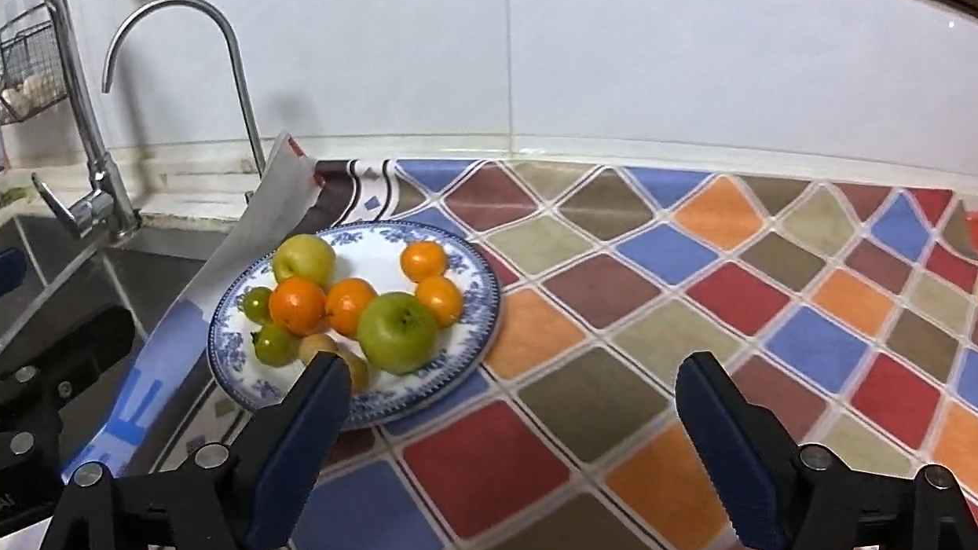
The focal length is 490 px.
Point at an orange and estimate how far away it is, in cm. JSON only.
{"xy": [351, 295], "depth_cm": 29.9}
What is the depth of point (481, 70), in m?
0.430
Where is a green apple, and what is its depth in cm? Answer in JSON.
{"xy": [399, 331], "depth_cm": 26.9}
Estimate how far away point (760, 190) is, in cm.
41.7
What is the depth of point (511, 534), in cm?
20.0
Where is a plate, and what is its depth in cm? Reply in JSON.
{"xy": [369, 249], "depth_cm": 39.7}
